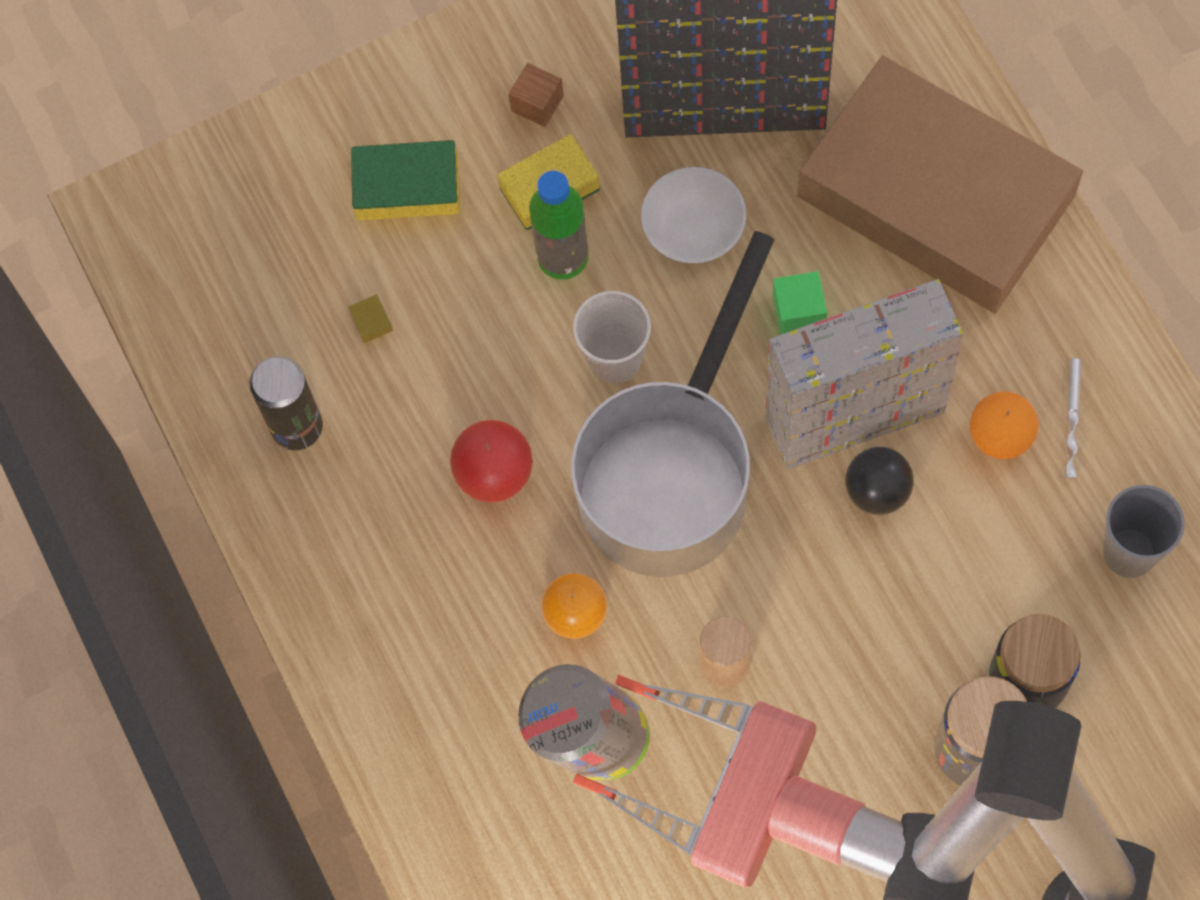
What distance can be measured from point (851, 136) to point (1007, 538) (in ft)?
1.42

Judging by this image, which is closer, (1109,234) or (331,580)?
(331,580)

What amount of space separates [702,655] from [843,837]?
38.2cm

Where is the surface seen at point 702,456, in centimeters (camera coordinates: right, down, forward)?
(10.1, 0.6, 260.7)

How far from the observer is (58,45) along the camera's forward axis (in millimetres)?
3611

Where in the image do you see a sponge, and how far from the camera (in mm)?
(546, 159), 2688 mm

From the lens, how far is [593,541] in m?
2.58

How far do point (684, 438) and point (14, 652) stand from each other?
1.12 m

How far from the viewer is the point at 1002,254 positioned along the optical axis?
260.1 cm

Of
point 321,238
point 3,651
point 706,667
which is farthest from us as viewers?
point 3,651

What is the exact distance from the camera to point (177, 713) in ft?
7.31

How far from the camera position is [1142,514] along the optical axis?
2.53 m

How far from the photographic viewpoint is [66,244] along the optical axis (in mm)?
3512

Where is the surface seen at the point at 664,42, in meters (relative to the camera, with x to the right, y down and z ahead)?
(0.062, -0.392, 2.534)

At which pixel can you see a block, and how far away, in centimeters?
(536, 94), 270.5 centimeters

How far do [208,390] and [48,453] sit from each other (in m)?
0.43

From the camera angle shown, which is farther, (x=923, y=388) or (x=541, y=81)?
(x=541, y=81)

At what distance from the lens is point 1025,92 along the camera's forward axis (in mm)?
3526

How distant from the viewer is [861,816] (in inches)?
83.82
